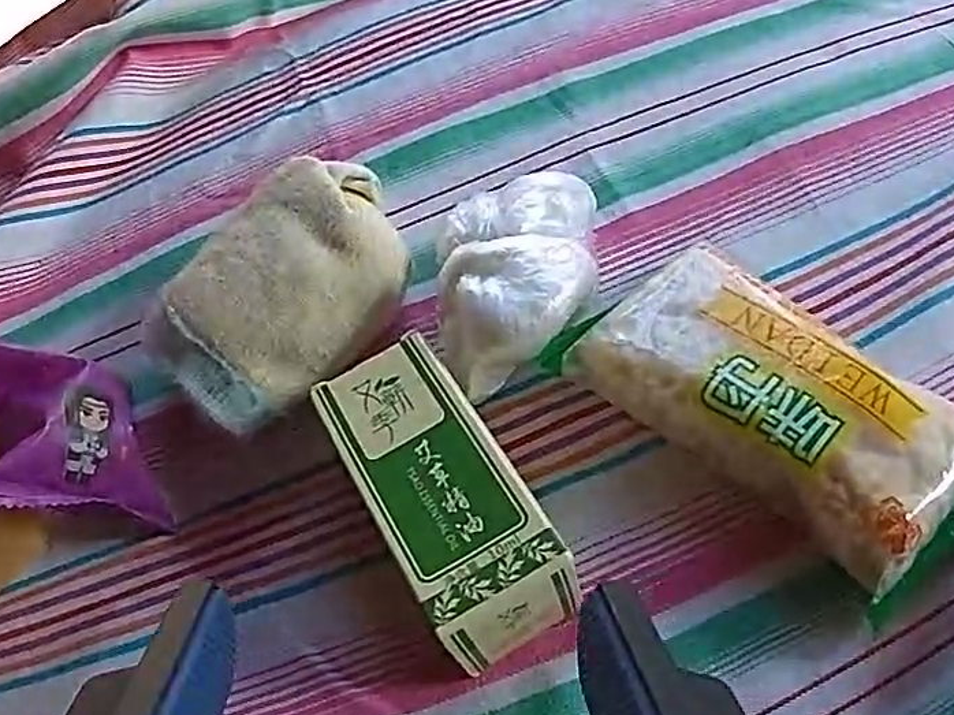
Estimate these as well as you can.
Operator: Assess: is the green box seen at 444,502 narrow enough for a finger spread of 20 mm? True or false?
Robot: False
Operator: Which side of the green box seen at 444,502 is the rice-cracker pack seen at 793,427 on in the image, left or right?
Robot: Right
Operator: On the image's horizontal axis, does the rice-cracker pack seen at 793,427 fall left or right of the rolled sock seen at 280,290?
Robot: Right
